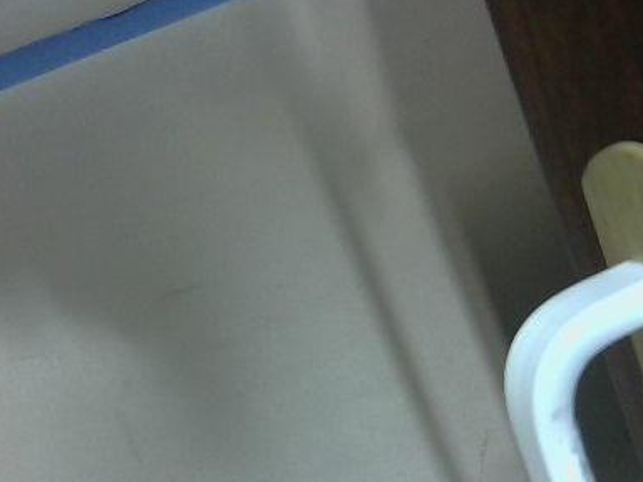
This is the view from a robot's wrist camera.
Q: please estimate depth for the surface at x=566, y=481
Give it in metres.
A: Approximately 0.127 m.
Q: Estimate how far from the lens the surface at x=461, y=99 is. Give it in metres.
A: Approximately 0.280 m.
Q: distance from camera to the surface at x=588, y=288? Give it in metres.
A: Approximately 0.141 m.
Q: What distance separates the surface at x=461, y=99 from the surface at x=588, y=288? Give it in metres.
A: Approximately 0.151 m.
Q: How far from the camera would you say the surface at x=302, y=139 is? Give it in metres.
A: Approximately 0.268 m.
Q: Tell me the distance from the viewpoint to the surface at x=546, y=271. Give it in metres.
A: Approximately 0.293 m.
